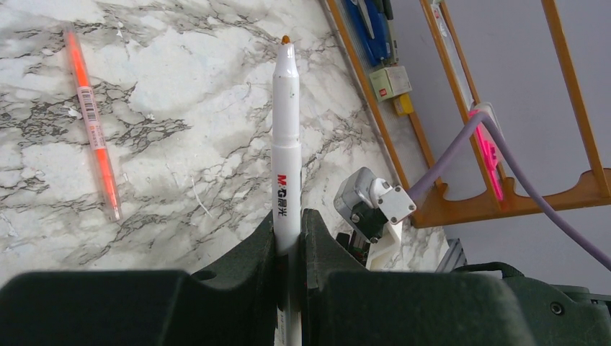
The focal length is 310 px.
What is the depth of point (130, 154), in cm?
25.2
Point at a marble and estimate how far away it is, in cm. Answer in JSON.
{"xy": [179, 54], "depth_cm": 30.6}
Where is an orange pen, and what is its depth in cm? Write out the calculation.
Location: (90, 112)
Endpoints: (67, 23), (117, 220)
Size in the image = √((117 − 67)² + (220 − 23)²) = 203 px
Real size ≈ 15.5 cm
Distance = focal length × real size ÷ size in the image = 310 × 15.5 ÷ 203 = 23.7 cm
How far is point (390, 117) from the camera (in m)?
0.637
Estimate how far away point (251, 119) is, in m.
0.361
